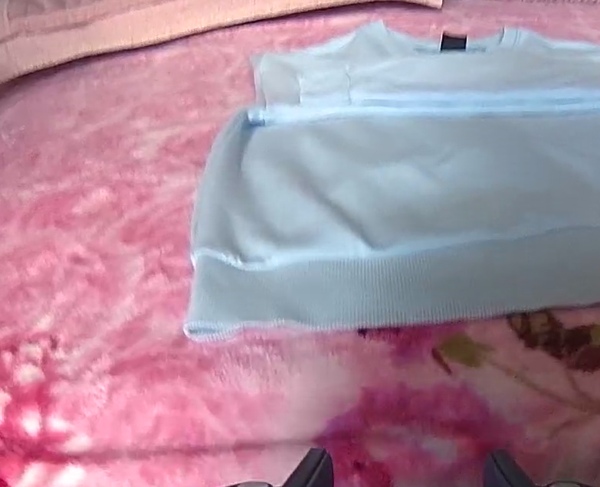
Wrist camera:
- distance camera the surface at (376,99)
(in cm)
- 49.5 centimeters.
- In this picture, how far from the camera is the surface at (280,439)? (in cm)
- 22.8 centimeters.
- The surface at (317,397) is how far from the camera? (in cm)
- 24.1 centimeters.
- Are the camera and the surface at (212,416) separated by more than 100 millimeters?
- Yep.
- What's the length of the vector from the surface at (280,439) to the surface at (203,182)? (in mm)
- 210 millimeters.
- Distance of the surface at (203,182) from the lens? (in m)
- 0.389 meters.
